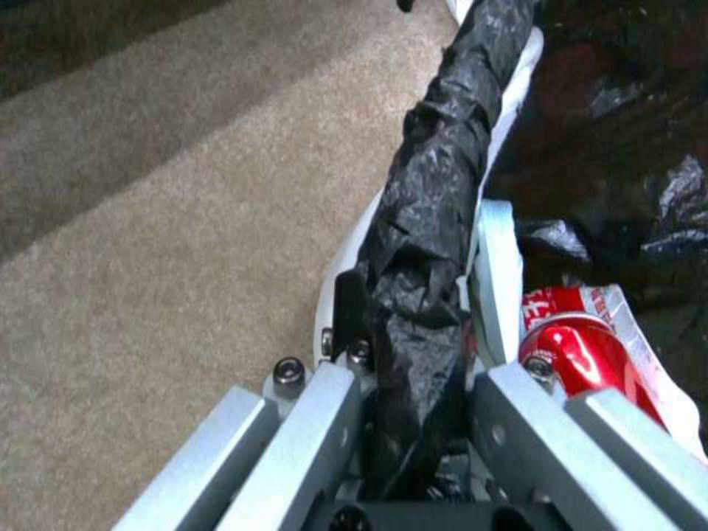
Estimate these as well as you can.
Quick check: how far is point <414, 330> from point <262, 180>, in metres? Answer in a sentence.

distance from point <414, 330> to point <262, 180> is roughly 0.368 m

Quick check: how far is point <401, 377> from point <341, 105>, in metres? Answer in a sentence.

distance from point <401, 377> to point <341, 105> is roughly 0.438 m

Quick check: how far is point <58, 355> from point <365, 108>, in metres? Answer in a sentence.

distance from point <58, 355> to point <365, 108> is roughly 0.397 m

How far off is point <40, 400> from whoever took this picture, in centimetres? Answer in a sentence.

The distance from the camera to point <40, 400> is 31.0 cm.

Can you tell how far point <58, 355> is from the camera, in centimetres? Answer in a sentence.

Point <58, 355> appears at a camera distance of 32.3 cm.

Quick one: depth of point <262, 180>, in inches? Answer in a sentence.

From the lens, point <262, 180> is about 16.8 in away.

